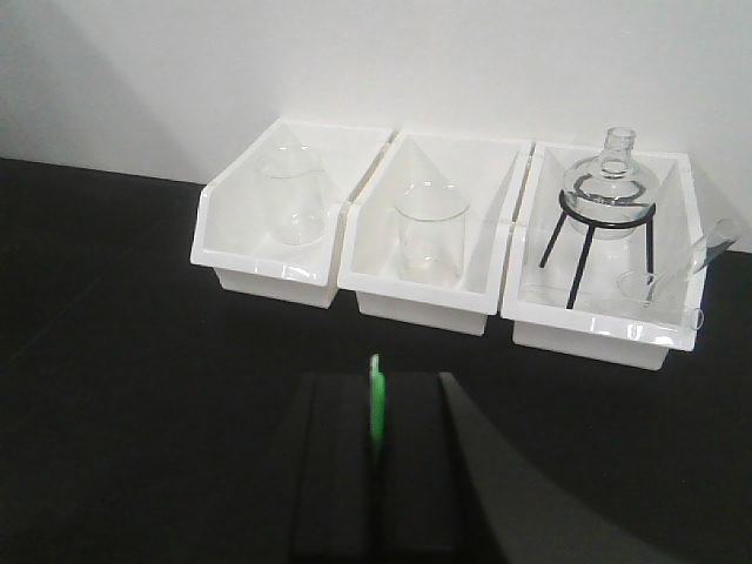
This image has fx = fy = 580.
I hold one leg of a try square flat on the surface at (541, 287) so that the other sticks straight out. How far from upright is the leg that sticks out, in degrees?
7 degrees
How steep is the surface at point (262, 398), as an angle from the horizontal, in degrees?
0 degrees
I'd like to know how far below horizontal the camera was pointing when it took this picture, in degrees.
40 degrees
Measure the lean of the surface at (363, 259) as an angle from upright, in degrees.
8 degrees
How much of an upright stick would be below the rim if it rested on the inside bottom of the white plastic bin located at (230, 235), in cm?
10.4 centimetres
